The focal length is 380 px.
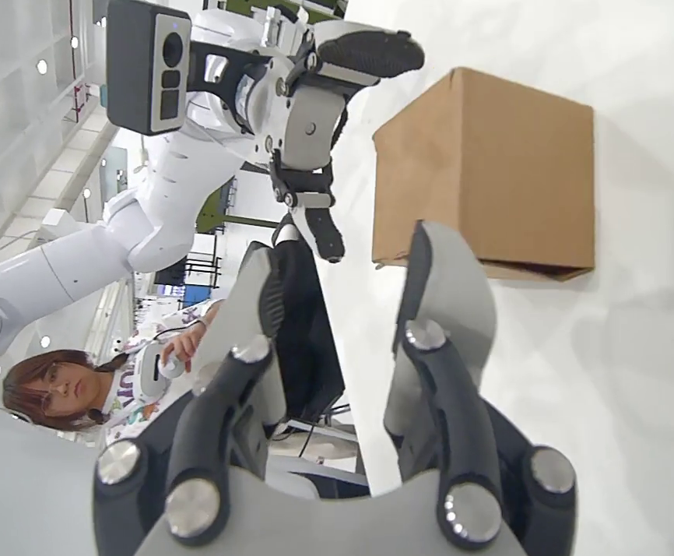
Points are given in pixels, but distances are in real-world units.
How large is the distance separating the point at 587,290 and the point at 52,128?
7484mm

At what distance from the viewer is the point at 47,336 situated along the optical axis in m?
4.694

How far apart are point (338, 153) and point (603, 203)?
0.406 metres

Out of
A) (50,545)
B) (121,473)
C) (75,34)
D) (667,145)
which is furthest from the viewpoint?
(75,34)

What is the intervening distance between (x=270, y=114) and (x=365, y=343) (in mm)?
263

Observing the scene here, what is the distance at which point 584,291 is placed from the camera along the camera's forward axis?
0.578ft

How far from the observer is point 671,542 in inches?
5.35

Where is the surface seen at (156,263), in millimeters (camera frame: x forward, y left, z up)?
(535, 260, 23)

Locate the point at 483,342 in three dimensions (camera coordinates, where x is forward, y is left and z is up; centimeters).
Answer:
(9.2, -3.6, -1.6)

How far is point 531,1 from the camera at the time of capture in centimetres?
20.4

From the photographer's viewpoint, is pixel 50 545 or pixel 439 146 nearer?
pixel 439 146

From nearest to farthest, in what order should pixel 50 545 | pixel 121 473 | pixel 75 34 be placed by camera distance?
pixel 121 473
pixel 50 545
pixel 75 34

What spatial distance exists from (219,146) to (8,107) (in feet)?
22.001

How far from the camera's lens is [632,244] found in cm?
15.4

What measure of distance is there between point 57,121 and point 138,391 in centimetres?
667.1

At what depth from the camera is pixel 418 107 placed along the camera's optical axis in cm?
17.4

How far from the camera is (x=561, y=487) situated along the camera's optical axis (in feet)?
0.208

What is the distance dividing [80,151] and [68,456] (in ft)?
22.396

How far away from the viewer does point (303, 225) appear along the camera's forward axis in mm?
250

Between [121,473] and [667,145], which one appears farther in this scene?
[667,145]

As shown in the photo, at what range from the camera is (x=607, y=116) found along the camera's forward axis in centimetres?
16.4

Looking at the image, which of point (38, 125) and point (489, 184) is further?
point (38, 125)

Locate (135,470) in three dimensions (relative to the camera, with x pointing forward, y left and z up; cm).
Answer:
(6.8, 3.6, -3.4)
